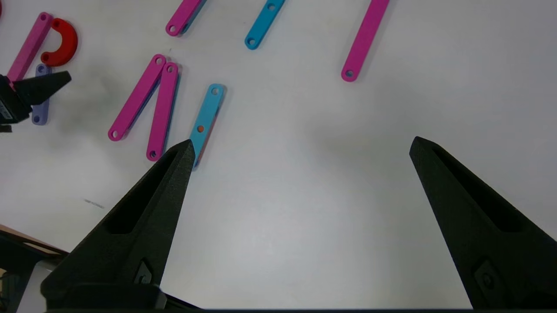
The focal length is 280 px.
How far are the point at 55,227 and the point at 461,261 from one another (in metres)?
0.479

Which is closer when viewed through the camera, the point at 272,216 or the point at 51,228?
the point at 272,216

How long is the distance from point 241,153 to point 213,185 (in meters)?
0.054

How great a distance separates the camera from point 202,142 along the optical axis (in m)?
0.351

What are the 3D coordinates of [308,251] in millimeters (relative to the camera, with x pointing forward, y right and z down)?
(333, 32, 108)

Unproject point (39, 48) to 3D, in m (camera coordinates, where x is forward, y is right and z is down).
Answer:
(0.404, -0.346, -0.162)

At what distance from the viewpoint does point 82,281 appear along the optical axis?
0.068 metres

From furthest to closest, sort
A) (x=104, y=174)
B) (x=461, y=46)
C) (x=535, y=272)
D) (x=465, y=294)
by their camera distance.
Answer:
(x=104, y=174)
(x=461, y=46)
(x=465, y=294)
(x=535, y=272)

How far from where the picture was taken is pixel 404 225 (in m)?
0.320

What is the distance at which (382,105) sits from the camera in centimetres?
33.4

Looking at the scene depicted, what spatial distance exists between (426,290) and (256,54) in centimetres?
34.1

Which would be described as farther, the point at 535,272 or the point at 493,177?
the point at 493,177

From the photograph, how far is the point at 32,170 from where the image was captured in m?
0.398

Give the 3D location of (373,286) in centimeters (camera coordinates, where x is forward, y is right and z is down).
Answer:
(32.0, 10.5, 14.3)

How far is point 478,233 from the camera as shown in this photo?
8.1 cm

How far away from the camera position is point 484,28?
1.066 feet

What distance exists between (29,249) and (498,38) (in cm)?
73.2

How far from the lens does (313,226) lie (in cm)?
33.4

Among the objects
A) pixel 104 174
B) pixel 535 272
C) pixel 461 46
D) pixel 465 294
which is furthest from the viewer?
pixel 104 174

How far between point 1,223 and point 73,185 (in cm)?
12.8

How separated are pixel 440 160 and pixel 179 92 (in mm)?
341

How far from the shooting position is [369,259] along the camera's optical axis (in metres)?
0.322

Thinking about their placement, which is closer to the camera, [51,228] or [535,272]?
[535,272]
